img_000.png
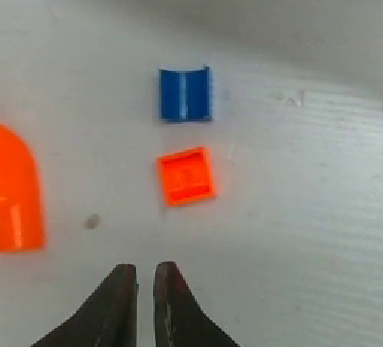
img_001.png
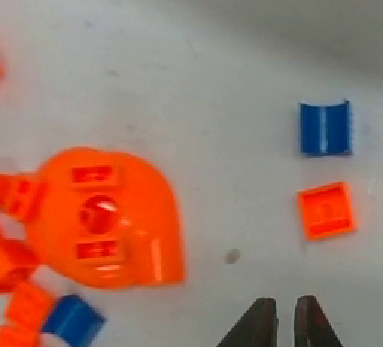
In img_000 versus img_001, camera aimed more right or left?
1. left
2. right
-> 2
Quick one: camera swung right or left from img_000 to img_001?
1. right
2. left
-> 2
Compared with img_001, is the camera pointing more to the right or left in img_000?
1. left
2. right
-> 2
